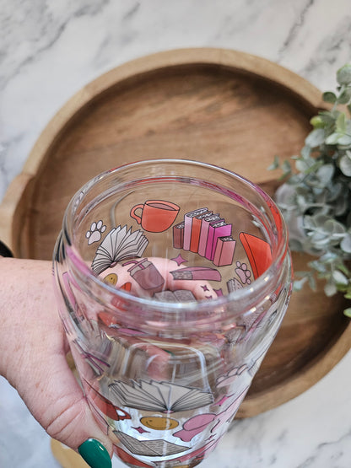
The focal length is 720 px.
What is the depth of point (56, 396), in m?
0.279
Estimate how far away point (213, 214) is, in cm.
26.9
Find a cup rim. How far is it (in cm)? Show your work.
Position in the image: (182, 305)
Edges: (62, 234), (283, 258)
Size in the image = √((283 − 62)² + (258 − 234)²) = 222 px
Actual size ≈ 6.7 cm
Distance = focal length × actual size ÷ size in the image = 720 × 6.7 ÷ 222 = 21.7 cm
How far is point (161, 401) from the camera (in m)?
0.233
